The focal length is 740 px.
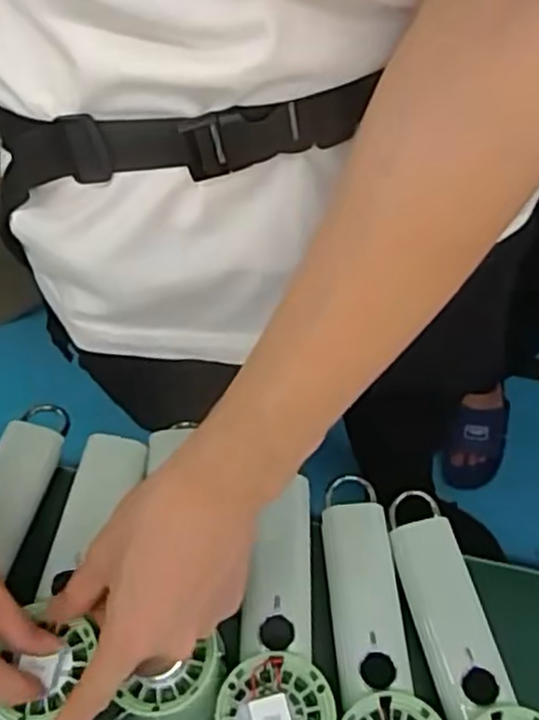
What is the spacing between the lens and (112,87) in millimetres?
299

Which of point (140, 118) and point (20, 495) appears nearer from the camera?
point (140, 118)

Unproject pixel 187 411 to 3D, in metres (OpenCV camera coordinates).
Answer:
(-0.132, 0.083, 1.199)

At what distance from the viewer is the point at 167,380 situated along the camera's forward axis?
3.881 ft

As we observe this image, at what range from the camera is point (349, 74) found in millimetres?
305

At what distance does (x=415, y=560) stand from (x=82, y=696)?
0.21m

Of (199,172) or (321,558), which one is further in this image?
(321,558)

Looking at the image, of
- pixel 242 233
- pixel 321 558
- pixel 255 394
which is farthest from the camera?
pixel 321 558

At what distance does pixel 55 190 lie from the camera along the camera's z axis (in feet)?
1.14

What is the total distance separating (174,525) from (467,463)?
101.7cm

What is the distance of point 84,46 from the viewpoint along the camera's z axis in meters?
0.29

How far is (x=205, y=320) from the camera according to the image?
39.7 cm

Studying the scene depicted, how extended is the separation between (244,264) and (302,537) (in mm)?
190

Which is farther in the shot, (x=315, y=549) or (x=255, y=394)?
(x=315, y=549)

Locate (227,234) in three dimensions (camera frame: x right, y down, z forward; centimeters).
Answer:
(-2.0, -6.0, 35.8)

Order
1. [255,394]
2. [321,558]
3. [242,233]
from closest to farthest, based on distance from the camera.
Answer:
1. [255,394]
2. [242,233]
3. [321,558]

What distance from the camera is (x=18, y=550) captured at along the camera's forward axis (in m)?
0.46

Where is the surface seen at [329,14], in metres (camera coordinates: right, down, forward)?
(0.023, -0.131, 0.285)

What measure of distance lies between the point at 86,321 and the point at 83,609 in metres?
0.15

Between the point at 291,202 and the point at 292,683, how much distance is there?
257mm

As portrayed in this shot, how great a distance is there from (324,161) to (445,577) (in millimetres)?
264

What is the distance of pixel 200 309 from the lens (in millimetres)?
392

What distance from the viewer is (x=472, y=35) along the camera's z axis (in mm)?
252
